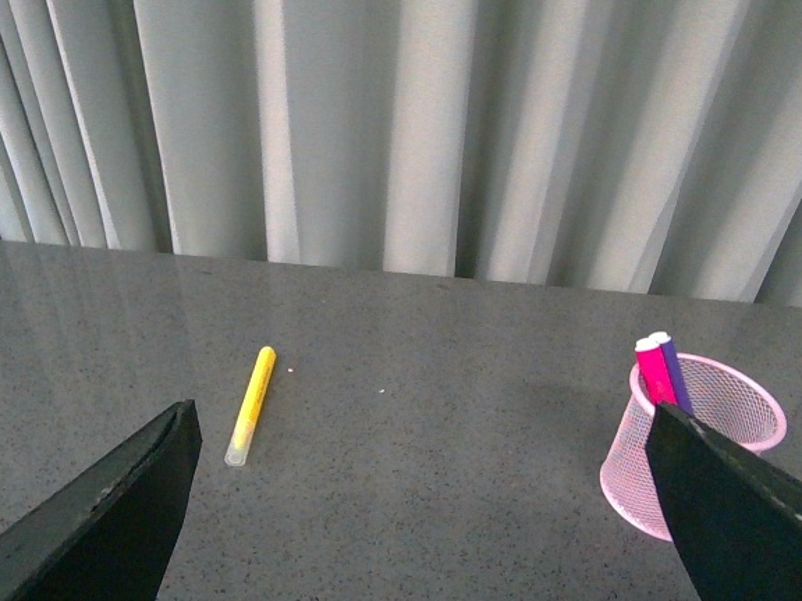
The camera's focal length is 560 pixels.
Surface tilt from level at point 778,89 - 89°
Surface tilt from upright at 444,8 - 5°
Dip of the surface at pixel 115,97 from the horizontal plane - 85°
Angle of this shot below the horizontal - 31°
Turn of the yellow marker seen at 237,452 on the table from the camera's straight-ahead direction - 2°
